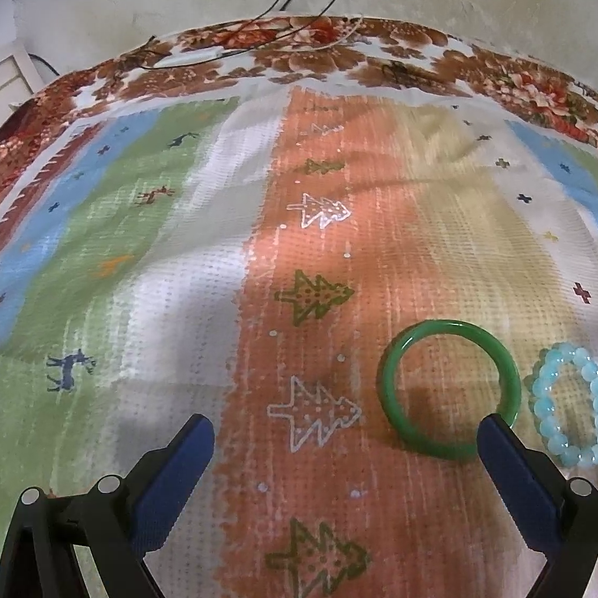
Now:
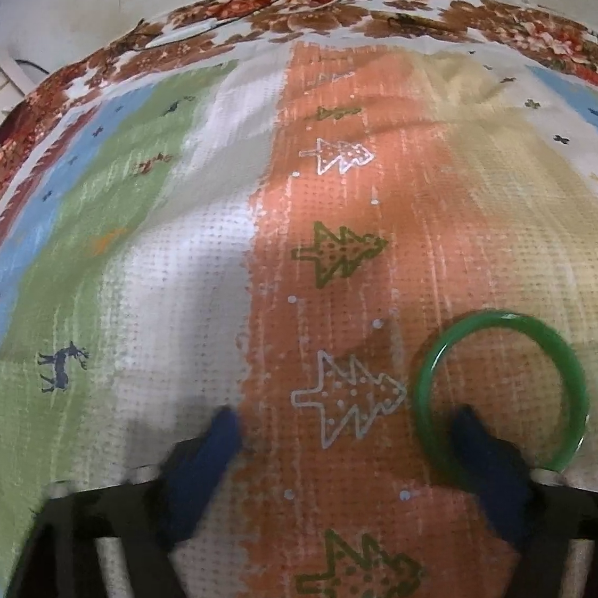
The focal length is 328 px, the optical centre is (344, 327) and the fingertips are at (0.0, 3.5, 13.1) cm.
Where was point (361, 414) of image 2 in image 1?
[323, 426]
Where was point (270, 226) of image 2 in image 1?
[259, 270]
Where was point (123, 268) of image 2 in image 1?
[132, 293]
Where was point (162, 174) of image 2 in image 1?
[165, 208]
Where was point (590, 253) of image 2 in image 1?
[529, 305]
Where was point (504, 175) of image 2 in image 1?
[462, 235]
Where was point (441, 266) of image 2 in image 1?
[396, 314]
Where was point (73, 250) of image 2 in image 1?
[82, 267]
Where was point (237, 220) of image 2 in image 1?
[232, 263]
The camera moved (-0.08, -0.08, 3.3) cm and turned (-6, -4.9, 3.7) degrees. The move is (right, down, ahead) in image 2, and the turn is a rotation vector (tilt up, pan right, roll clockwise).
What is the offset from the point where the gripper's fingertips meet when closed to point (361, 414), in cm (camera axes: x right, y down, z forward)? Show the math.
In image 1: (323, 426)
Lens distortion: too large to triangulate
Estimated depth ~ 11.3 cm
Right of the camera = (x - centre x) * depth / focal length = (361 - 344) * 11.3 / 328 = 0.6 cm
Down from the camera = (y - centre y) * depth / focal length = (414 - 327) * 11.3 / 328 = 3.0 cm
From the fingertips = (right, down, depth) - fingertips = (0.6, 3.0, 11.3) - (0.0, 3.5, 13.1) = (0.6, -0.5, -1.8) cm
Would closing now pinch that exact spot? yes
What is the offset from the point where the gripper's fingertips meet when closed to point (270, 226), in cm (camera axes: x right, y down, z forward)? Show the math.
In image 1: (259, 270)
Lens distortion: too large to triangulate
Estimated depth ~ 15.1 cm
Right of the camera ~ -3.6 cm
Down from the camera ~ -4.9 cm
From the fingertips = (right, down, depth) - fingertips = (-3.6, -4.9, 15.1) - (0.0, 3.5, 13.1) = (-3.6, -8.4, 2.0) cm
Would closing now pinch that exact spot? no
